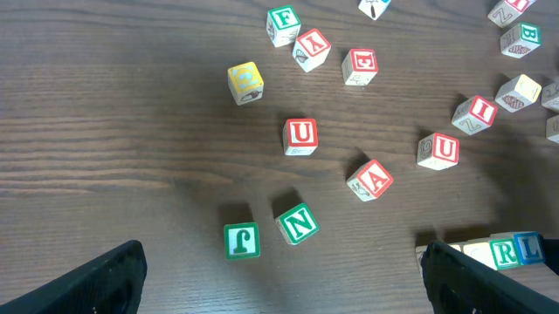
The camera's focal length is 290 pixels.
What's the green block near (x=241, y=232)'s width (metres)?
0.029 m

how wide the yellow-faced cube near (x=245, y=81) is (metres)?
0.035 m

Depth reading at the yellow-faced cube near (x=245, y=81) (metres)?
0.295 m

